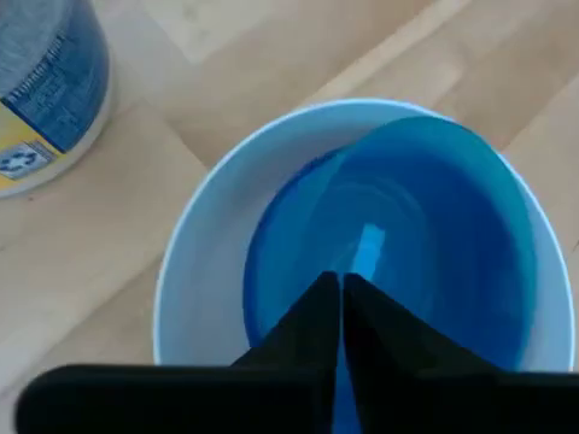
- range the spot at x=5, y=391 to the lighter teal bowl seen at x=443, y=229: 18.7 centimetres
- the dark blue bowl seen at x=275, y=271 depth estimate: 14.0 centimetres
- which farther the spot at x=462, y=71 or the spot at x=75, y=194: the spot at x=462, y=71
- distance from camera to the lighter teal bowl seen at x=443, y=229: 16.2 centimetres
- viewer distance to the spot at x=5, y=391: 15.4 centimetres
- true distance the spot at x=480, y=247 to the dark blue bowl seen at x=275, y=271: 8.9 centimetres
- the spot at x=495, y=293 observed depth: 16.1 centimetres
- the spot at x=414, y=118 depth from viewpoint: 13.7 centimetres
